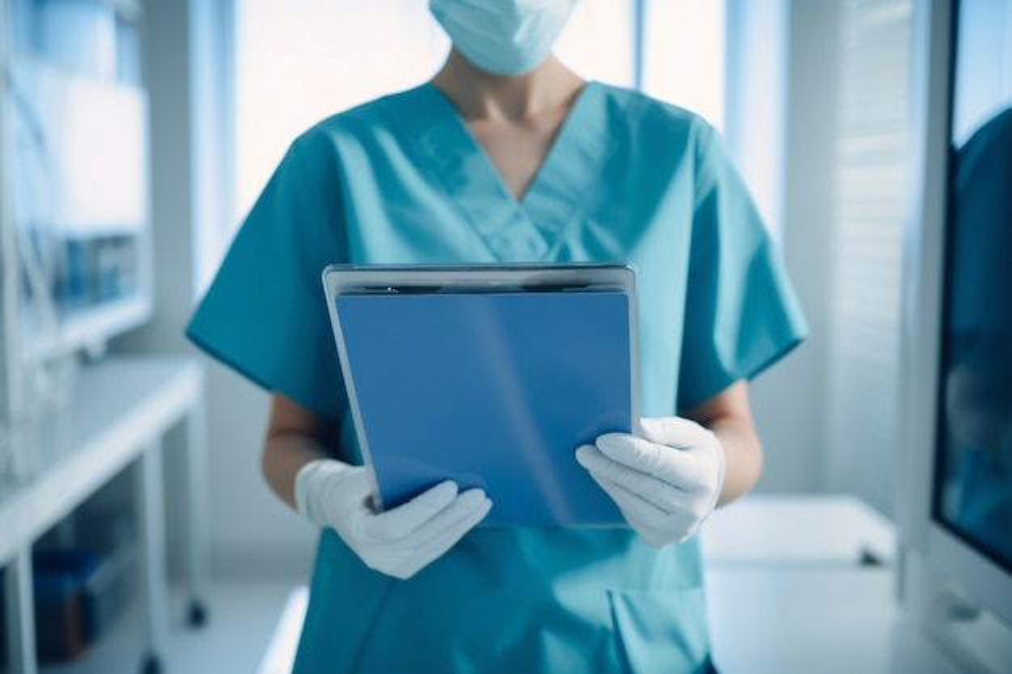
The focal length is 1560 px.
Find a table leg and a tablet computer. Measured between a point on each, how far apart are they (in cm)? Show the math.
Table leg: at (196, 513), depth ~ 345.6 cm
Tablet computer: at (489, 380), depth ~ 121.3 cm
Gap in the image plane ~ 76.3 cm
Depth gap = 345.6 - 121.3 = 224.3 cm
Straight-line distance = sqrt(gap in the image plane**2 + depth gap**2) = sqrt(76.3**2 + 224.3**2) = 236.9 cm
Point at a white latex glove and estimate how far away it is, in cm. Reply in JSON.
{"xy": [393, 526], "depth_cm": 128.6}
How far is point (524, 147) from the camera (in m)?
1.518
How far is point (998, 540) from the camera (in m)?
1.549
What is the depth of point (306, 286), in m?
1.501
